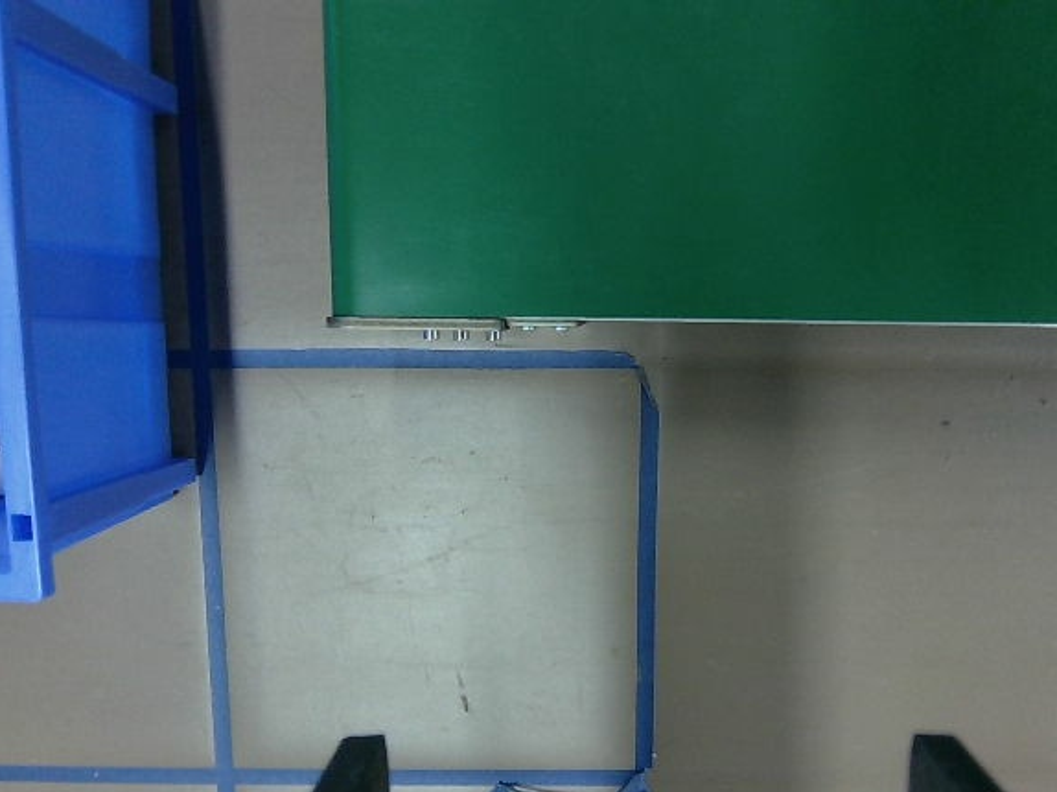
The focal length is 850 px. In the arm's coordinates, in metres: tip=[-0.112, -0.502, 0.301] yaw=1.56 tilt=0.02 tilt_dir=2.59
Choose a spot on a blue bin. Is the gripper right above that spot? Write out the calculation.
Blue bin: at (89, 461)
Spot straight below the gripper: (611, 496)
Gap right in the image: about -0.232 m
Gap up in the image: about 0.033 m
Image right, in the arm's axes = (cos(yaw), sin(yaw)) = (cos(1.56), sin(1.56)) = (0.011, 1.000)
Image up, in the arm's axes = (-sin(yaw), cos(yaw)) = (-1.000, 0.011)
Move = gap right * image right + gap up * image up = -0.232 * (0.011, 1.000) + 0.033 * (-1.000, 0.011) = (-0.036, -0.232) m
Target = tip + move = (-0.112, -0.502) + (-0.036, -0.232) = (-0.148, -0.734) m
Length of the move = sqrt((-0.036)^2 + (-0.232)^2) = 0.235 m
Lined up (within 0.02 m)? 0.235 >= 0.02, so no
